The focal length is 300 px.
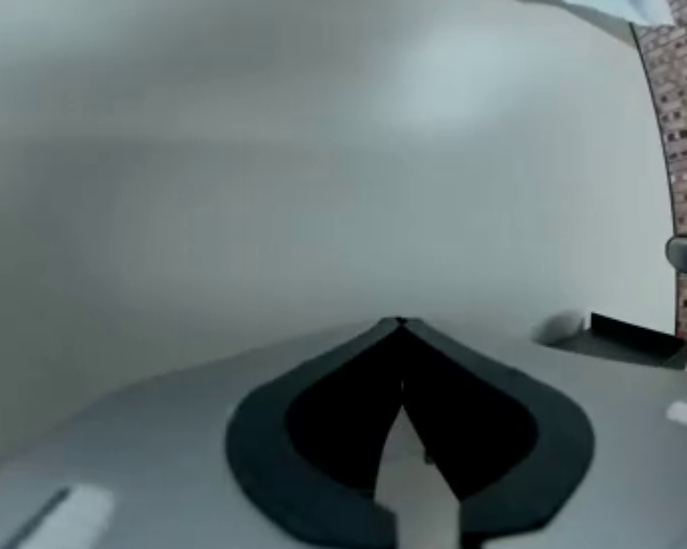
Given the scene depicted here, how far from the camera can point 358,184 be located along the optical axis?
19.3 cm

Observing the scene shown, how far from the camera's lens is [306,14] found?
0.553ft

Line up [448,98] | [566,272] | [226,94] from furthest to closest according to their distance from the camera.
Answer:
1. [566,272]
2. [448,98]
3. [226,94]

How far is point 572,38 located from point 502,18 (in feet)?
0.37

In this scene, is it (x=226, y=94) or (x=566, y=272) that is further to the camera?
(x=566, y=272)

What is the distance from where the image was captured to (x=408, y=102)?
19.0 centimetres

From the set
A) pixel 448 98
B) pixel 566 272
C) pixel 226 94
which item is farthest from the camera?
pixel 566 272

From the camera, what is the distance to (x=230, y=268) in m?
0.19

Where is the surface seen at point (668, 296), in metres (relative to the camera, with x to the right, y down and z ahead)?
(0.406, 0.065, 0.269)

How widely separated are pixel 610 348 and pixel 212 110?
35.7 cm

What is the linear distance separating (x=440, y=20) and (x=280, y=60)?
14.4 cm

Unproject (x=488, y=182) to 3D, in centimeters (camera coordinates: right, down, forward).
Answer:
(11.2, -6.8, 20.9)

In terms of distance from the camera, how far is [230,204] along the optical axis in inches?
7.19

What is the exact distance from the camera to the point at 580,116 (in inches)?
8.59

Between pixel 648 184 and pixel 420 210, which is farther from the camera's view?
pixel 648 184

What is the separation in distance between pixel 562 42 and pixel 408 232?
287 millimetres

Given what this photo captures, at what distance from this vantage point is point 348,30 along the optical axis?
175 millimetres

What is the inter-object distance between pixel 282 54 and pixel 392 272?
6.69 inches

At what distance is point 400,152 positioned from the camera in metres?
0.20

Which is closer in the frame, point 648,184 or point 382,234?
point 382,234

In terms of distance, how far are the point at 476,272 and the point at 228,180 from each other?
7.25 inches

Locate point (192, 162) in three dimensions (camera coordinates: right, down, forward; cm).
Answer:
(-9.6, -6.4, 17.5)

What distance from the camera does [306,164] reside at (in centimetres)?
18.6
